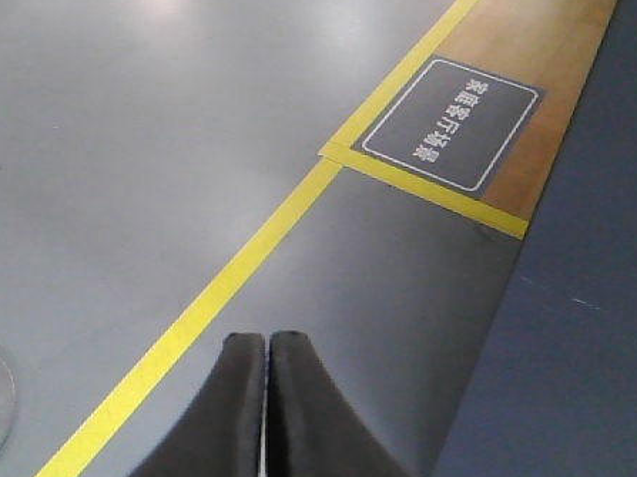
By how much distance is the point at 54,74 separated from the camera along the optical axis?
1.746 m

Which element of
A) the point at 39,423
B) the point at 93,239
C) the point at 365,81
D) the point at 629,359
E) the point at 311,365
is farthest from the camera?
the point at 365,81

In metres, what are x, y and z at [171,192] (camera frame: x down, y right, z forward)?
(-0.096, -0.310, 1.473)

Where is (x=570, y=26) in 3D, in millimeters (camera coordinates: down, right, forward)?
(-568, 669, 1929)

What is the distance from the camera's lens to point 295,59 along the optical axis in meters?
1.808

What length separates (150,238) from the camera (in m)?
1.387

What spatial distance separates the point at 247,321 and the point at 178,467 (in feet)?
3.920

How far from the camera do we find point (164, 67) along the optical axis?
5.827 feet

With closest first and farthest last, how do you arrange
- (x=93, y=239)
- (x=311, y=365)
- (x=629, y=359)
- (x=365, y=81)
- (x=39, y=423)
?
1. (x=311, y=365)
2. (x=629, y=359)
3. (x=39, y=423)
4. (x=93, y=239)
5. (x=365, y=81)

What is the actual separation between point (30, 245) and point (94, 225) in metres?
0.128

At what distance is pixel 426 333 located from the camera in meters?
1.254

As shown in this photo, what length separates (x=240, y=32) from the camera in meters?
1.891

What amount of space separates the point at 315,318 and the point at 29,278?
1.791ft

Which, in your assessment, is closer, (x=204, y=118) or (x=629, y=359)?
(x=629, y=359)

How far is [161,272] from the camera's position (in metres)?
1.331

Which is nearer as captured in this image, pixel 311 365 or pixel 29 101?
pixel 311 365

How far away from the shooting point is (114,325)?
124.7cm

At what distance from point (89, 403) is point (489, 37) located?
1366mm

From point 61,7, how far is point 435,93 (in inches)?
42.69

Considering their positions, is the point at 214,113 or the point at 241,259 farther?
the point at 214,113

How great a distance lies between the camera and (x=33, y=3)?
196.7 cm

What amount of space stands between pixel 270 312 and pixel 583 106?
84.2 centimetres

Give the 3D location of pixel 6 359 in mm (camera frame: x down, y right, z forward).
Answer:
(208, -536, 1198)
